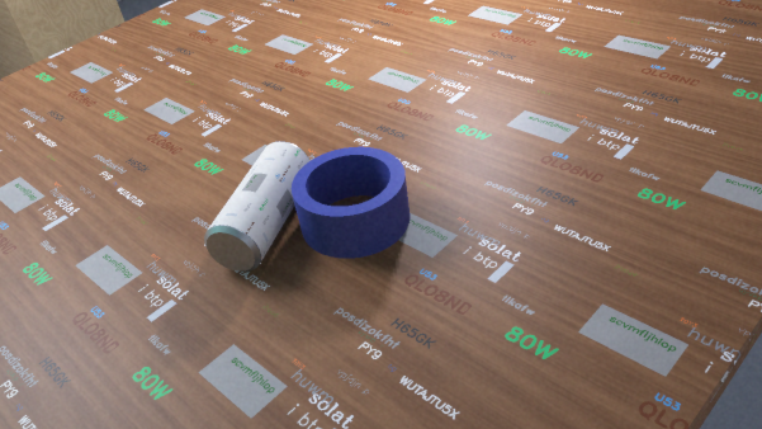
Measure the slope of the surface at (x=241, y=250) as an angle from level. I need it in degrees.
90°
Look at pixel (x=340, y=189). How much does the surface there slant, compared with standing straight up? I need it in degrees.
0°
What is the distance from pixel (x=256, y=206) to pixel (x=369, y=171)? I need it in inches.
4.5in
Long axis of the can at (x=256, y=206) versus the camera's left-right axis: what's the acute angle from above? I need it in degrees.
74°
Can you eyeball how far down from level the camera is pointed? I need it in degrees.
39°
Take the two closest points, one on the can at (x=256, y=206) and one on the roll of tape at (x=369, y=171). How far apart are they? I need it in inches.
0.2in
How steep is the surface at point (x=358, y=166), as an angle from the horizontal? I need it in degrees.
90°
